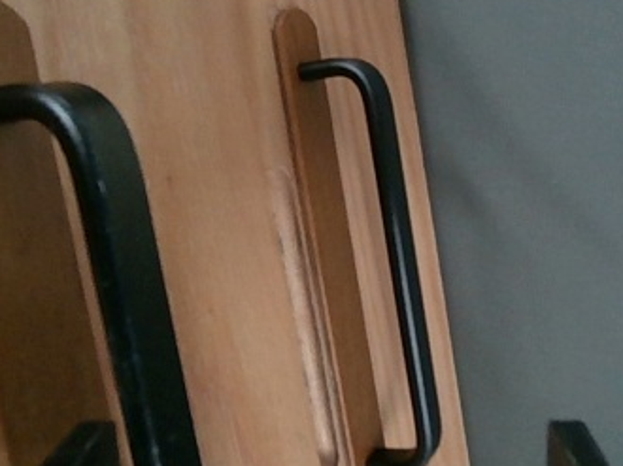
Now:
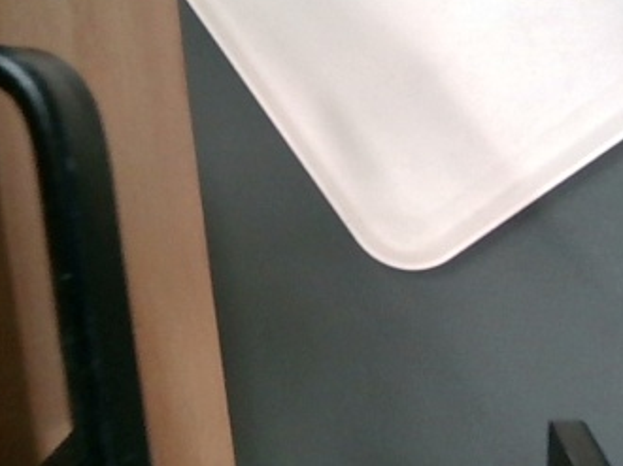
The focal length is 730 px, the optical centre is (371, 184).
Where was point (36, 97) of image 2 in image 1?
moved
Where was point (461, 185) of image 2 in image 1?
out of view
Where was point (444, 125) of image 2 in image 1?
out of view
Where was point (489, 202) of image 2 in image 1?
out of view
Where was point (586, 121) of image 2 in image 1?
out of view
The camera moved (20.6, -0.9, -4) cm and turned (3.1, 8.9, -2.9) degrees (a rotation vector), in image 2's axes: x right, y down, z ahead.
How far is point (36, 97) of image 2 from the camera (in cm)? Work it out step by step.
In image 1: it moved, so can't triangulate
Estimated depth: about 11.9 cm
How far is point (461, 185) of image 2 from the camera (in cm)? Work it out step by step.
In image 1: out of view, so can't triangulate
Estimated depth: about 36.5 cm
